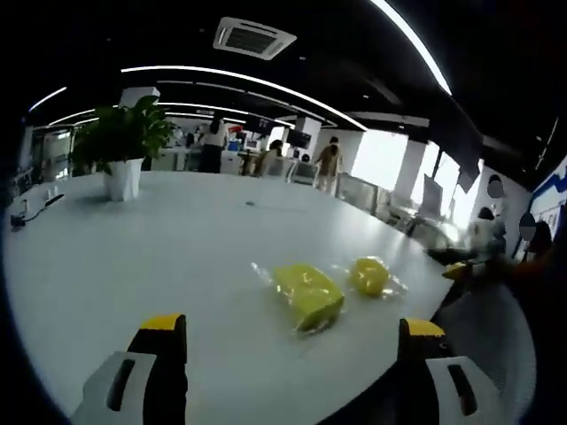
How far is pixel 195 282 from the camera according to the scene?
0.774 feet

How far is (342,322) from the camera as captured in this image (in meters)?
0.241

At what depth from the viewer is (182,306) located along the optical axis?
0.190 metres

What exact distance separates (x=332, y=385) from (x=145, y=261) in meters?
0.313

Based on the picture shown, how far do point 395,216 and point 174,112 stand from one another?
6.499 metres

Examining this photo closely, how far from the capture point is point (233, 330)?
7.38 inches

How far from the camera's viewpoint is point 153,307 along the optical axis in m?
0.169

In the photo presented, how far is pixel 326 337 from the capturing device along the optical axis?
211 mm

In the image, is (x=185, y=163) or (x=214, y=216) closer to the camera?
(x=214, y=216)

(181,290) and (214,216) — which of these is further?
(214,216)

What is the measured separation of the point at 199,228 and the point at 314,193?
0.810 meters

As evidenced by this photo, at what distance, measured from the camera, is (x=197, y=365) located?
0.430ft

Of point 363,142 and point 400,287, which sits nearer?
point 400,287

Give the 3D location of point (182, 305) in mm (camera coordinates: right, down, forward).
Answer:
(-138, 96, 192)

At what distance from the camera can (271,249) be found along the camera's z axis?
38.3cm

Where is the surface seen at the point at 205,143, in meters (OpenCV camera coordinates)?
(-1.272, -1.238, 2.304)

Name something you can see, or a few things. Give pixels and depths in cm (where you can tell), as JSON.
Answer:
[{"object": "potted plant", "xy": [124, 146]}, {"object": "rounder block", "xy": [369, 275], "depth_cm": 30.9}, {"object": "squarish block", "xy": [307, 295], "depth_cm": 22.8}, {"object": "big white table", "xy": [177, 238], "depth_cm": 31.7}]

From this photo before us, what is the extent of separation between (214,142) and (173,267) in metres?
2.643
